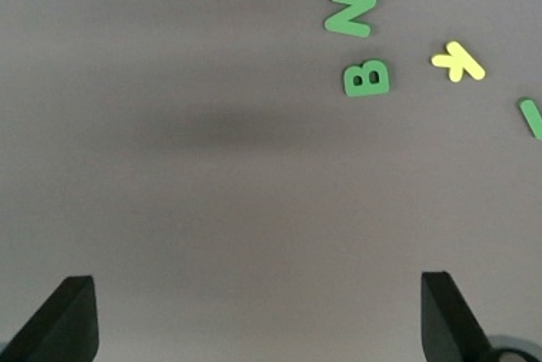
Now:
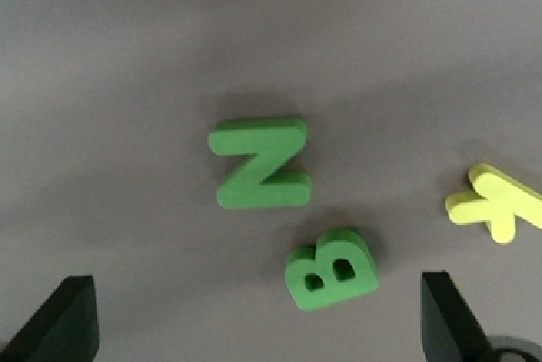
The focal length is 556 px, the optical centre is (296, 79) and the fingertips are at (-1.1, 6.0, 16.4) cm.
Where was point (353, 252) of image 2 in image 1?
[382, 68]
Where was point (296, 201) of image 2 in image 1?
[362, 34]
